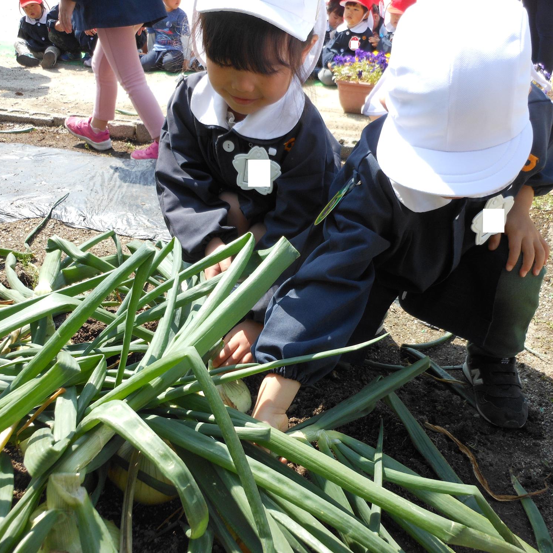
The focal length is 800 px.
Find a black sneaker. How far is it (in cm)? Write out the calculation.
Location: (497, 390)
Edges: (477, 355), (518, 427)
Size in the image = √((518 - 477)² + (427 - 355)²) = 83 px
Actual size ≈ 14.5 cm
Depth = focal length × actual size / size in the image = 800 × 14.5 / 83 = 139.8 cm
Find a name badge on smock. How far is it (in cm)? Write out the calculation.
Location: (256, 170)
Edges: (239, 153), (272, 188)
Size in the image = √((272 - 239)² + (188 - 153)²) = 48 px
Actual size ≈ 8.9 cm
Depth = focal length × actual size / size in the image = 800 × 8.9 / 48 = 148.3 cm
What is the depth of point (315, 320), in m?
1.247
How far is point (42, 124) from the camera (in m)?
2.569
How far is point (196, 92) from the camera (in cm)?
150.1
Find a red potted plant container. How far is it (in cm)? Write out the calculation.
Location: (357, 77)
Edges: (342, 110), (371, 52)
Size in the image = √((371 - 342)² + (110 - 52)²) = 65 px
Actual size ≈ 24.0 cm
Depth = focal length × actual size / size in the image = 800 × 24.0 / 65 = 295.4 cm
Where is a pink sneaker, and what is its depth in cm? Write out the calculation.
Location: (87, 132)
Edges: (65, 119), (111, 146)
Size in the image = √((111 - 65)² + (146 - 119)²) = 53 px
Actual size ≈ 15.4 cm
Depth = focal length × actual size / size in the image = 800 × 15.4 / 53 = 232.5 cm
